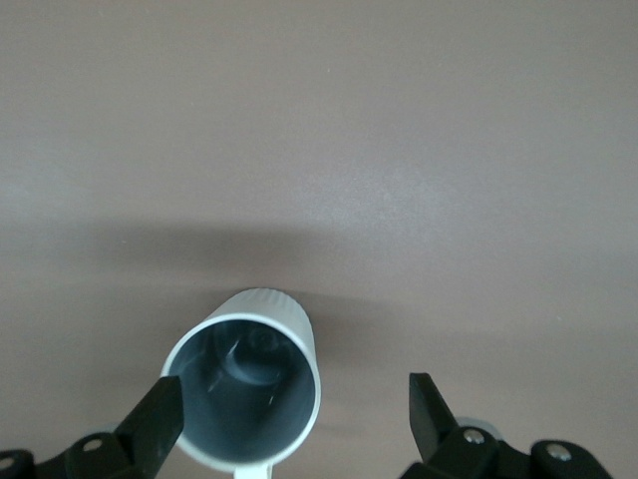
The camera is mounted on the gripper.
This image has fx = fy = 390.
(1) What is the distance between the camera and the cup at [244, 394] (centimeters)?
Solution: 26.0
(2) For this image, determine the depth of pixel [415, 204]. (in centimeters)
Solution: 28.5
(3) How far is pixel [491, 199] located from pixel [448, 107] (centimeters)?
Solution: 7.5
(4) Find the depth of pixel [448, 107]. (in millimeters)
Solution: 282
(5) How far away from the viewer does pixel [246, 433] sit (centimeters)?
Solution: 21.7
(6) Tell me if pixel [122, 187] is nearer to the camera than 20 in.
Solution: yes
